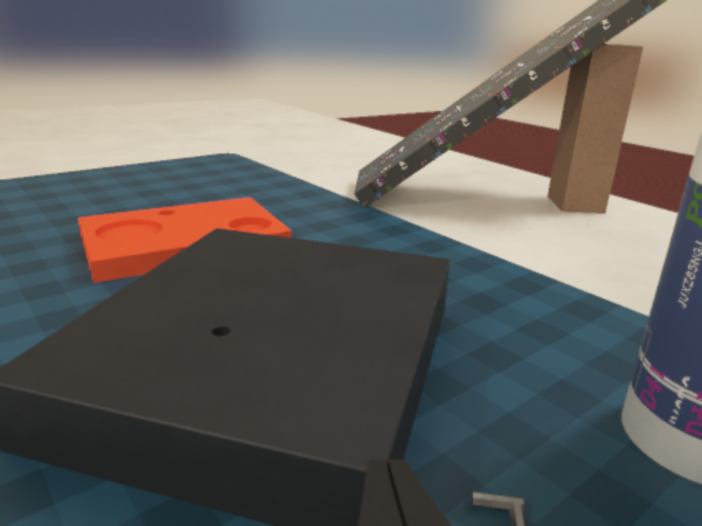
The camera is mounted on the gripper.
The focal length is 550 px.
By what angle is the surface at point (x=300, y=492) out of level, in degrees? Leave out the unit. 90
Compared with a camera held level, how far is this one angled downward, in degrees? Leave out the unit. 23
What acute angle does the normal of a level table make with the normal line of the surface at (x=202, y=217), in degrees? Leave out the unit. 0
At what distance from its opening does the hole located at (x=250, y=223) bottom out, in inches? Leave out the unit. 0.2
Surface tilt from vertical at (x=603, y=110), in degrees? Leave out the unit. 0
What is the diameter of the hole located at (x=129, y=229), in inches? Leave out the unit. 1.4
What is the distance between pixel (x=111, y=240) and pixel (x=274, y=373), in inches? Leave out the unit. 7.4
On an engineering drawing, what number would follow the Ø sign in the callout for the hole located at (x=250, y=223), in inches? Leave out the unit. 1.0
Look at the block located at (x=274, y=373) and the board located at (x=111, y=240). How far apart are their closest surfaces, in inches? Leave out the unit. 0.7
